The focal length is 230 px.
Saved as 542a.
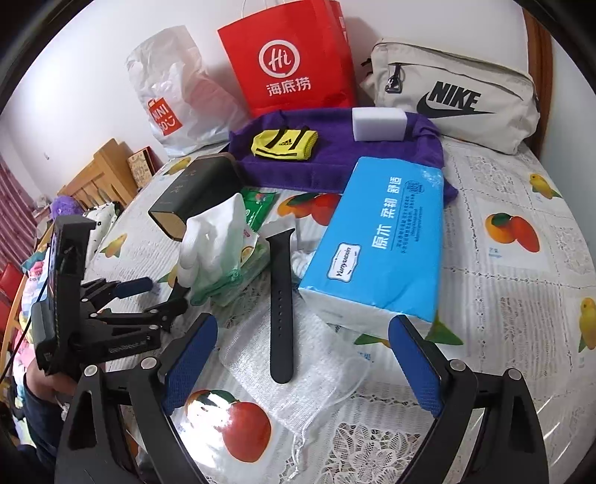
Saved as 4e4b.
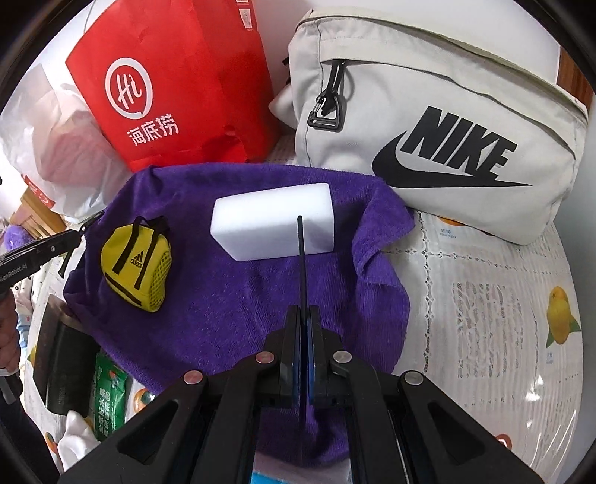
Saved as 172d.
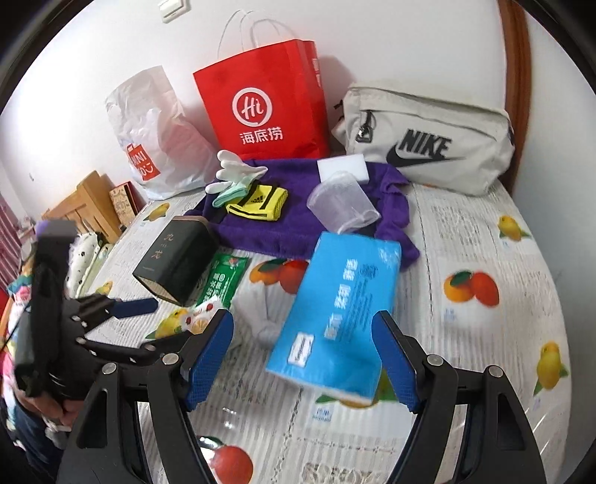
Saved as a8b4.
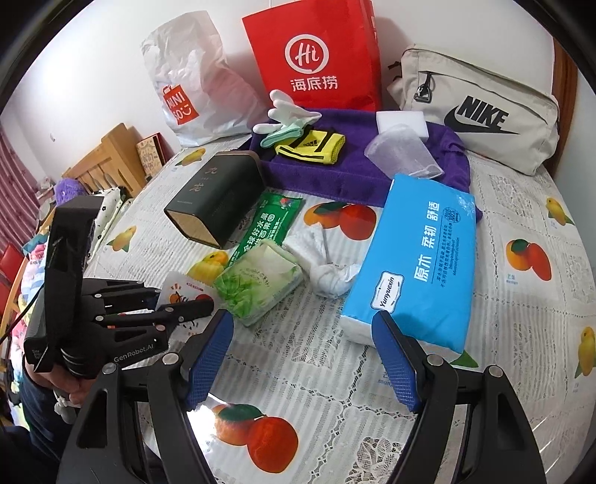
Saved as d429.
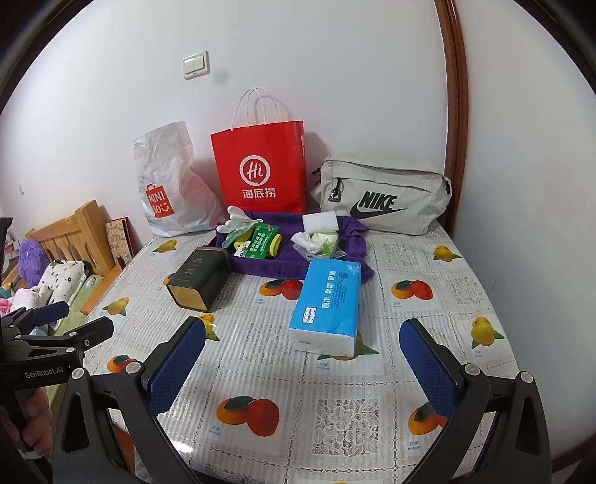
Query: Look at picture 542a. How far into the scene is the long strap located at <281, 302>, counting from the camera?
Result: 18.7 centimetres.
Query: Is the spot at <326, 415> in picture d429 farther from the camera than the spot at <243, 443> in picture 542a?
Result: Yes.
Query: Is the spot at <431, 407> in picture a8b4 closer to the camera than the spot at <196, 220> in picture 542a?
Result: Yes.
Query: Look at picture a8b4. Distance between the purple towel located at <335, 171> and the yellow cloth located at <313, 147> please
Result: 10.4 centimetres.
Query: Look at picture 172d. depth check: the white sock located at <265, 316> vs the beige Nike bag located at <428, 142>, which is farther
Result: The beige Nike bag.
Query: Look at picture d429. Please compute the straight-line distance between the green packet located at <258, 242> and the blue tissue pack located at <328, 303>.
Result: 25.5 centimetres.
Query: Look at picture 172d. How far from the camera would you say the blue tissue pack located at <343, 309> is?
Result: 18.2 centimetres.
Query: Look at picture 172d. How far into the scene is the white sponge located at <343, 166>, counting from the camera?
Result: 35.7 centimetres.
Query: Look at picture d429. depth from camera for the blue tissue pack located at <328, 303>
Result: 31.2 centimetres.
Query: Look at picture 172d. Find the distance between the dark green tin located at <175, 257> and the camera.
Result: 26.7 centimetres.
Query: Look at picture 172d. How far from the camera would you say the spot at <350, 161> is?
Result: 35.5 centimetres.
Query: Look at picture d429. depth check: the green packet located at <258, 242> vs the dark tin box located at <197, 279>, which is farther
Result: The green packet.
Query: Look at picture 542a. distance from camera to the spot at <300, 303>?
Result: 19.7 centimetres.
